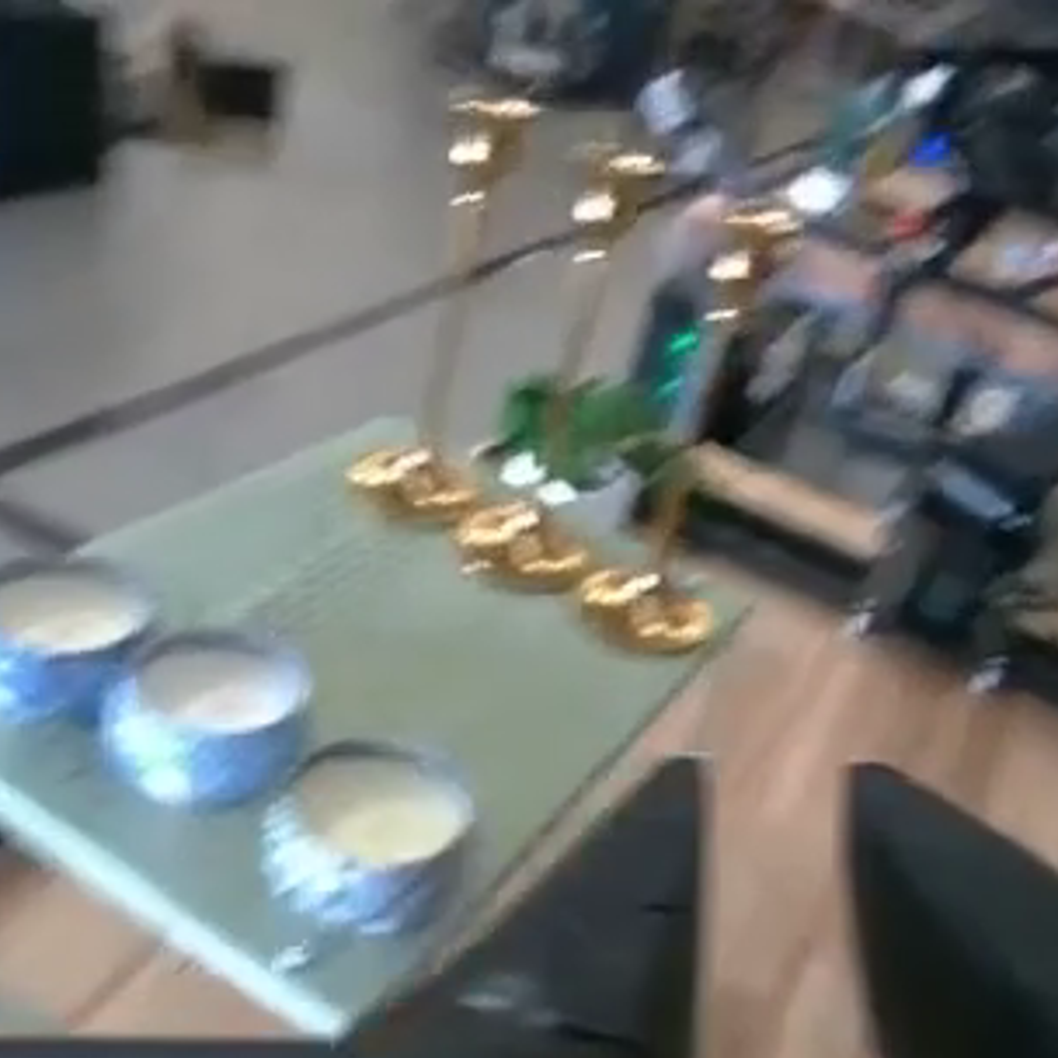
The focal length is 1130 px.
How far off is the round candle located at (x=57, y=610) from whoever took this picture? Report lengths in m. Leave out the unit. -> 0.381
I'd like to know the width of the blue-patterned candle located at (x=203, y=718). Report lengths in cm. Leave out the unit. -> 6.3
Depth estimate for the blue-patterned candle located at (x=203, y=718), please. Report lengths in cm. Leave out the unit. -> 35.6
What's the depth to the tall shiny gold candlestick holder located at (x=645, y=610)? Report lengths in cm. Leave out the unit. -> 52.2
